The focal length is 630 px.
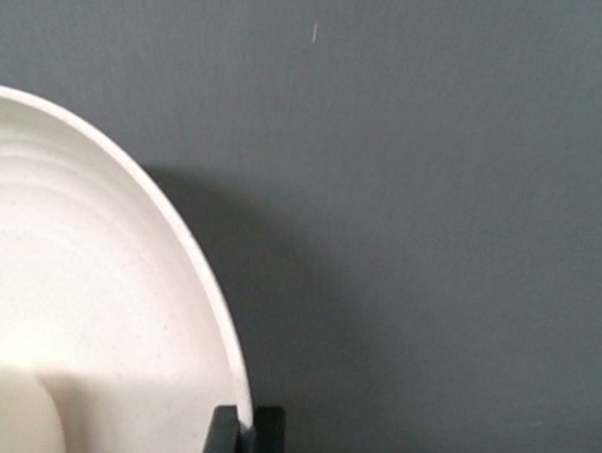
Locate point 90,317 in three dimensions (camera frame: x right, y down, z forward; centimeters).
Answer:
(-7.0, 3.0, 20.4)

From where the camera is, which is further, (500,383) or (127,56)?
(127,56)

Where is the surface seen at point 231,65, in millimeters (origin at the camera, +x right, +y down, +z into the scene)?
(-26, -58, 228)

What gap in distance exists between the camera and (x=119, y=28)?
0.235m

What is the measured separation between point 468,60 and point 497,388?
11.1 centimetres

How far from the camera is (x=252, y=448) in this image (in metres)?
0.140

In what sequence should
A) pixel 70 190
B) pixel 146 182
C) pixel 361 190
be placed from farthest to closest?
pixel 361 190, pixel 70 190, pixel 146 182

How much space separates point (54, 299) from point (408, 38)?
15.0 centimetres

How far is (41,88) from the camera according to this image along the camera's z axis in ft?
0.788

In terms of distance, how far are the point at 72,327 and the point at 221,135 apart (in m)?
0.085

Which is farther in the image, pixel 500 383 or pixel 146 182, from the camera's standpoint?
pixel 500 383

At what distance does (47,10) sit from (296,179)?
0.389ft

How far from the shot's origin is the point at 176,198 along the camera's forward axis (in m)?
0.232

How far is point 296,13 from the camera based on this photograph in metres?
0.224

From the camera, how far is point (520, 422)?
21.2 cm

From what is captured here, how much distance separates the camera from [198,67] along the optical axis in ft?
0.754

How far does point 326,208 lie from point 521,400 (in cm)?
9.2

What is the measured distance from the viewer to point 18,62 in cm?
24.1

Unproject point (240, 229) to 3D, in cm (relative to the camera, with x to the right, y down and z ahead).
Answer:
(-2.2, 0.1, 22.7)

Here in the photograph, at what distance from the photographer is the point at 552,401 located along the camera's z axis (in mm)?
210

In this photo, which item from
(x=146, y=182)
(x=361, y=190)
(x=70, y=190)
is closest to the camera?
(x=146, y=182)

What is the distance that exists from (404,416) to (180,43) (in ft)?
0.513

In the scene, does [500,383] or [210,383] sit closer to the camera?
[210,383]
